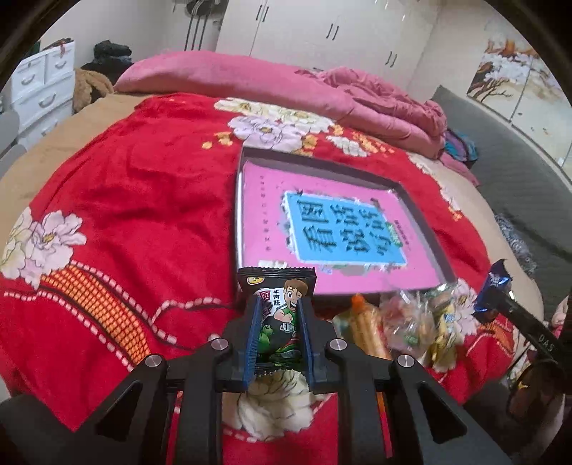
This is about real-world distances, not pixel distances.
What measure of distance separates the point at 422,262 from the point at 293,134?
328mm

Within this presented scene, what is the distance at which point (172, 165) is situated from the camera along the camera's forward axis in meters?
0.260

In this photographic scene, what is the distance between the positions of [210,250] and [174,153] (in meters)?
0.183

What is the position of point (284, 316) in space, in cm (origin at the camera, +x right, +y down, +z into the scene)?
(0.1, 3.6, 10.8)

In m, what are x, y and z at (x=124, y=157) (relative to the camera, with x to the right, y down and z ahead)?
(-0.231, -0.129, 0.244)

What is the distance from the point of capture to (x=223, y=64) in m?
0.485

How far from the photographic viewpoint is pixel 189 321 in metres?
0.149

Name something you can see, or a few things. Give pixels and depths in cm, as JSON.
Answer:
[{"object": "black green-pea snack packet", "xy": [280, 308], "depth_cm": 11.1}, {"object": "red flowered blanket", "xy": [125, 186], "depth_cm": 21.7}, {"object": "pink book", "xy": [333, 229], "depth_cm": 27.5}, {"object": "dark tray", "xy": [238, 200], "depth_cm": 23.4}]

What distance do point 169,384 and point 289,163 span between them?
323 millimetres

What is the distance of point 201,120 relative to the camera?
1.216ft

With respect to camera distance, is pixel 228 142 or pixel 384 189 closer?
pixel 228 142

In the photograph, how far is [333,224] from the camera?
11.04 inches

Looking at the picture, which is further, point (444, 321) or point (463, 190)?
point (463, 190)

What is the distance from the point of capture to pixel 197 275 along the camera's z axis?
7.13 inches

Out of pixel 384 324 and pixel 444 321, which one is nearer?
pixel 384 324

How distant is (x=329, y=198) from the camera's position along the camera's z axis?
0.315 meters

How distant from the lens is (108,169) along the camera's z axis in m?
0.223

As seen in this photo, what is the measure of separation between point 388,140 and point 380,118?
10.7 cm
